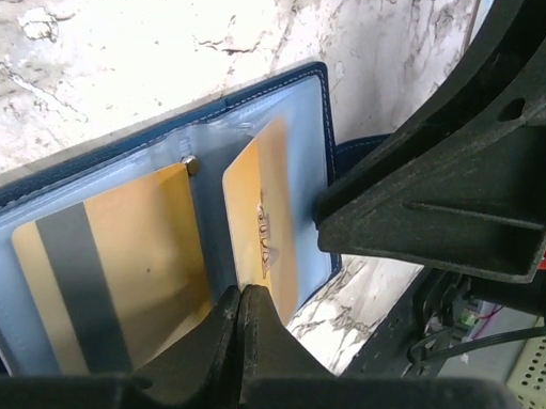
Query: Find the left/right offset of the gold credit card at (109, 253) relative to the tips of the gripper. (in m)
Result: For the gold credit card at (109, 253): 0.037 m to the left.
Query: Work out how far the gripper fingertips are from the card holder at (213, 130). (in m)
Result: 0.053 m.
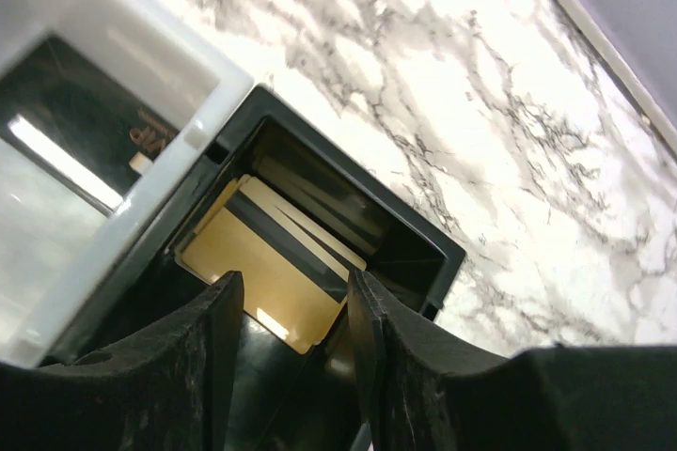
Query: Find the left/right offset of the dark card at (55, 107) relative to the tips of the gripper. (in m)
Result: For the dark card at (55, 107): 0.120 m to the left.
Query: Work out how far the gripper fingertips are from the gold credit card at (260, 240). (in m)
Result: 0.077 m.
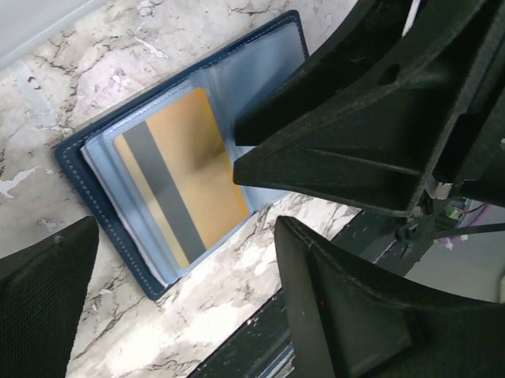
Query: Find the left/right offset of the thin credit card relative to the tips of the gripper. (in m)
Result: For the thin credit card: 0.008 m to the left.
